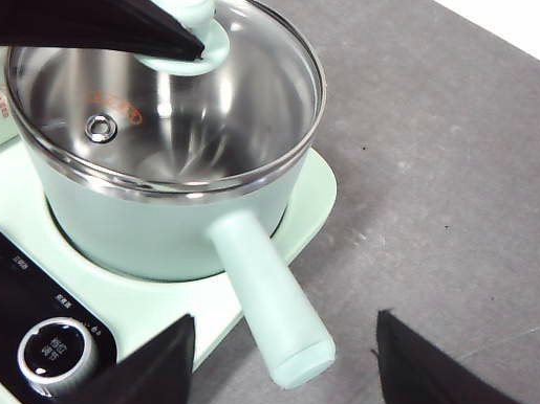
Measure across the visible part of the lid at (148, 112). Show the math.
True size ≈ 14.8 cm
Edges: (39, 149), (316, 58)
Size in the image = √((316 − 39)² + (149 − 58)²) = 292 px
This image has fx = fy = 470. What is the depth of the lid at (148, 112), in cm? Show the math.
Distance from the camera = focal length × true size / size in the image = 470 × 14.8 / 292 = 23.8 cm
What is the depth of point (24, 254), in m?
0.266
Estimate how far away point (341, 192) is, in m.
0.411
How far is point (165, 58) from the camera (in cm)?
21.5
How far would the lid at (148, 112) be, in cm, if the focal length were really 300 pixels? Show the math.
Distance from the camera = focal length × true size / size in the image = 300 × 14.8 / 292 = 15.2 cm
